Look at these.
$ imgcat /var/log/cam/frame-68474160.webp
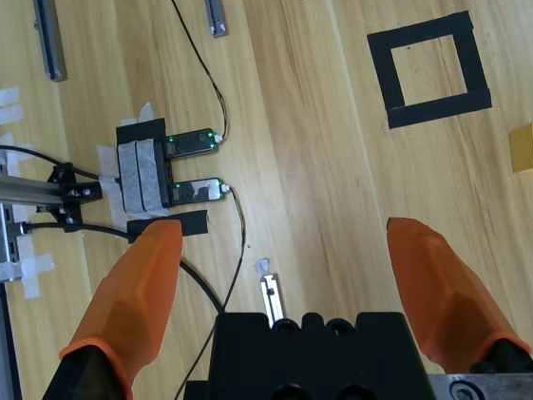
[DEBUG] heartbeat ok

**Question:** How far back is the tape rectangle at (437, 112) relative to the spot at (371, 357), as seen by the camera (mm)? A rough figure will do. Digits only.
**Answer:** 301

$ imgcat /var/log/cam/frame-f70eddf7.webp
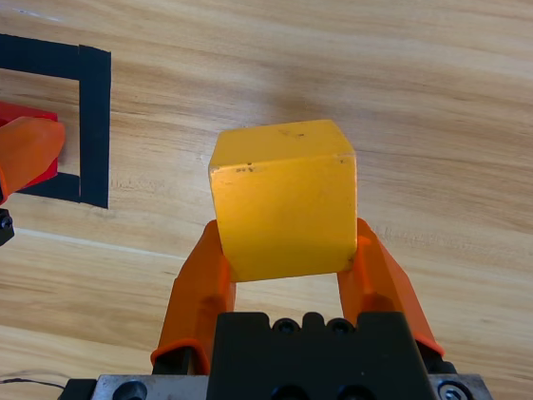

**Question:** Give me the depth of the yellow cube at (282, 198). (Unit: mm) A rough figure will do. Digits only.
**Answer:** 113

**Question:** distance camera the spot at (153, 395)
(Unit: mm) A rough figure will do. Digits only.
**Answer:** 75

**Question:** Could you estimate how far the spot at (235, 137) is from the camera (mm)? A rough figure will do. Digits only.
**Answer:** 131

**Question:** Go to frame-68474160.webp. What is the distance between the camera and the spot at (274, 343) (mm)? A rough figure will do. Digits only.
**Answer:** 76

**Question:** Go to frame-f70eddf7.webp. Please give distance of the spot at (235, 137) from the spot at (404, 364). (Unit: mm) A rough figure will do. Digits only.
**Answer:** 90

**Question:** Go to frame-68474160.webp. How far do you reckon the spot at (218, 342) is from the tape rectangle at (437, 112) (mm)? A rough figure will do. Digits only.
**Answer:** 367

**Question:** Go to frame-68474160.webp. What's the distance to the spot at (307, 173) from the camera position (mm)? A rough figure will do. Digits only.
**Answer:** 384

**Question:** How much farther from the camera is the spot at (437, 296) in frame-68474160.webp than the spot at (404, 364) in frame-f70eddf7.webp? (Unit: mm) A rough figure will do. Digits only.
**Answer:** 39

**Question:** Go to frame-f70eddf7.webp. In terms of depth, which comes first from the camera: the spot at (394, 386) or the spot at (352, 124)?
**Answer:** spot at (394, 386)

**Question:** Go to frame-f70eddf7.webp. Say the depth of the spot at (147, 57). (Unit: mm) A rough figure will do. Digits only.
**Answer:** 225

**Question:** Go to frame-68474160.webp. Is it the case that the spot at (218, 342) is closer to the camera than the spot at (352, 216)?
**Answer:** yes

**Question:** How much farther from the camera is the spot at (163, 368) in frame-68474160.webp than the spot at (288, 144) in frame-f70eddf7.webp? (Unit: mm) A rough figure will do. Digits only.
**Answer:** 266

